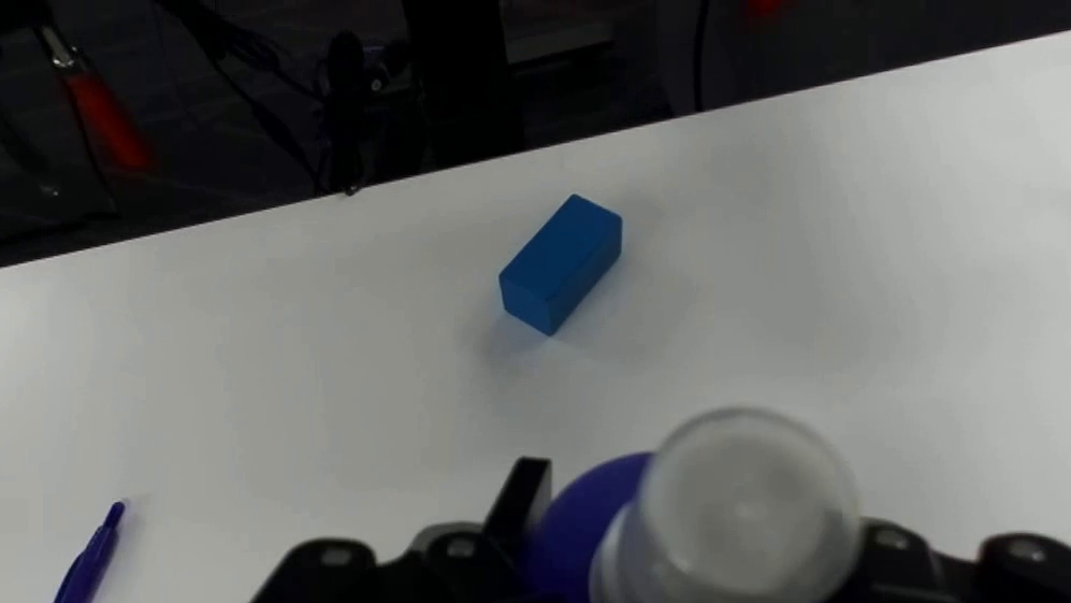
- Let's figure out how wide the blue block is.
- 1.5 inches
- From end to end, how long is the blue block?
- 2.7 inches
